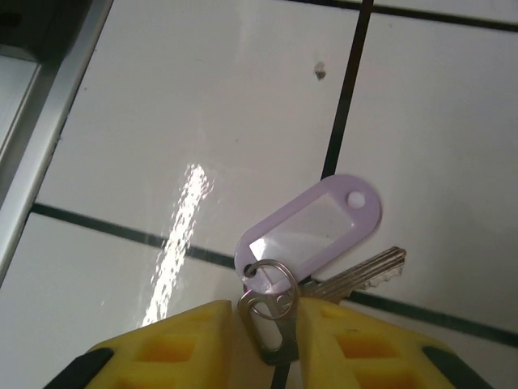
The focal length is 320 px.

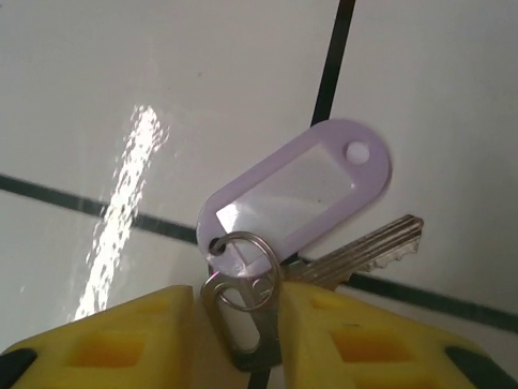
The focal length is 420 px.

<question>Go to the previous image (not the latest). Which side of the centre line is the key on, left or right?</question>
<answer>right</answer>
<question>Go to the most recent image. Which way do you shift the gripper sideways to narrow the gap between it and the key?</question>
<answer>right</answer>
